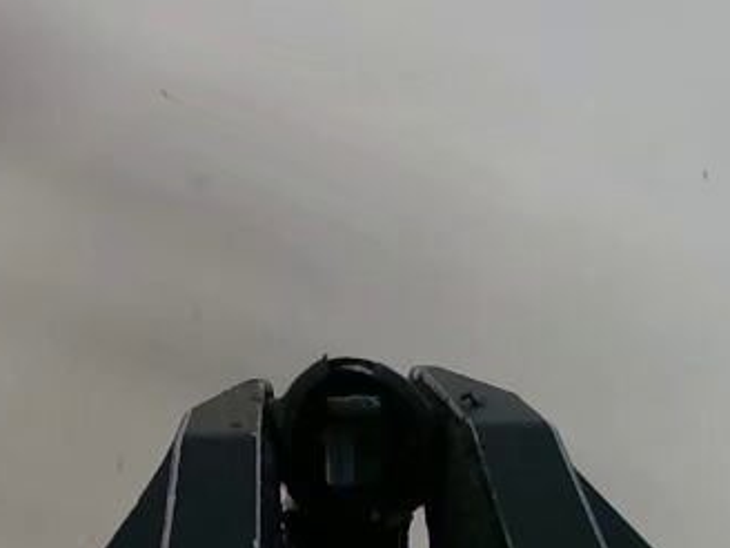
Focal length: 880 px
**Question:** From the camera's viewpoint, is the spot at (x=444, y=395) closer in than the spot at (x=506, y=502)?
a: Yes
b: No
**Answer:** b

**Question:** So how far away from us is the spot at (x=285, y=493) in this picture?
a: 3.4 inches
b: 10.3 inches
c: 6.0 inches
**Answer:** a

**Question:** Check: the spot at (x=519, y=439) nearer than 6 inches to camera?
a: No
b: Yes
**Answer:** b

**Question:** What's the depth to the spot at (x=479, y=497)?
a: 1.4 inches
b: 0.7 inches
c: 2.9 inches
**Answer:** c

**Question:** the depth at the spot at (x=513, y=544)?
a: 2.6 inches
b: 1.3 inches
**Answer:** a

**Question:** The spot at (x=513, y=544) to the spot at (x=444, y=395), how far?
a: 2.0 inches
b: 1.1 inches
c: 3.7 inches
**Answer:** b

